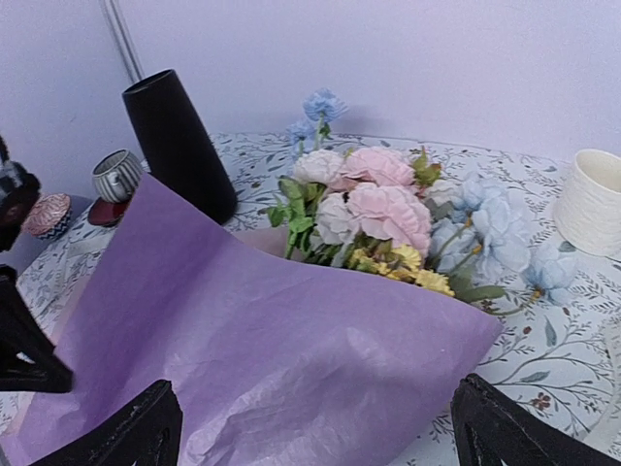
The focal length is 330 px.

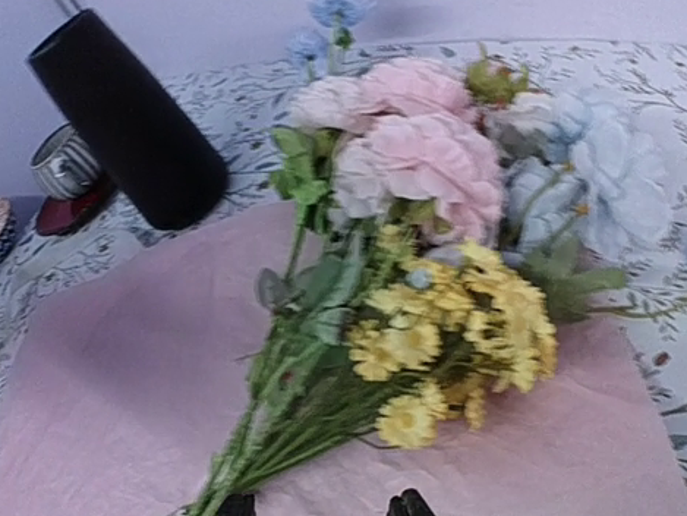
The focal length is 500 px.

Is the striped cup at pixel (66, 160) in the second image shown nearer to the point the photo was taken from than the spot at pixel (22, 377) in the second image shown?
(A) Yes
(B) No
B
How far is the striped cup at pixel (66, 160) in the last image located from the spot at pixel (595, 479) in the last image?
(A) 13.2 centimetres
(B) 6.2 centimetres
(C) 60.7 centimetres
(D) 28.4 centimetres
C
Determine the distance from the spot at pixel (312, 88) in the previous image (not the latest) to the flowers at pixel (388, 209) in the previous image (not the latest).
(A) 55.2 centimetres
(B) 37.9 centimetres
B
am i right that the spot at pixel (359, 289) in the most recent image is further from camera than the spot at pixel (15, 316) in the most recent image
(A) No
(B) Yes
A
